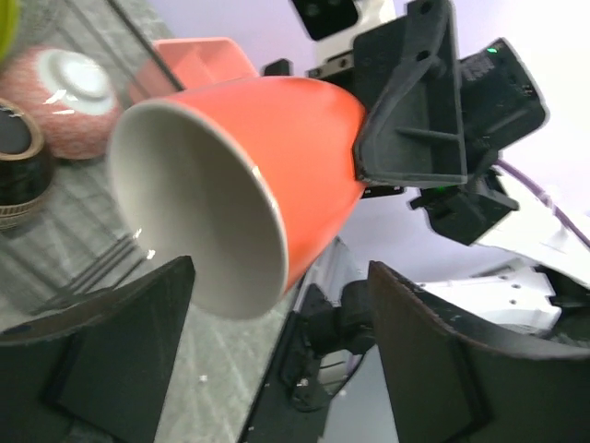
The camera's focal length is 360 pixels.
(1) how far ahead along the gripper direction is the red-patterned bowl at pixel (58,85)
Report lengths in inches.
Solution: Something like 8.3 inches.
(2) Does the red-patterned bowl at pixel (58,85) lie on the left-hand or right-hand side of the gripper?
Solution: The answer is left.
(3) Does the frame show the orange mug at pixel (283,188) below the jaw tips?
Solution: No.
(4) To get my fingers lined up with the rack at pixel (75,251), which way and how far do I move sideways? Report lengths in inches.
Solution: Best guess: 8.0 inches to the left.
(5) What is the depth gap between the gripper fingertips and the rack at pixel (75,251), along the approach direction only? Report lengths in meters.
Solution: 0.112 meters more.
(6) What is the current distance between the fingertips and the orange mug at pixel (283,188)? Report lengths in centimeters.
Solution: It's 5.4 centimeters.
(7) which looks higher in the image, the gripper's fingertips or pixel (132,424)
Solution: In the image, the gripper's fingertips appear higher than pixel (132,424).
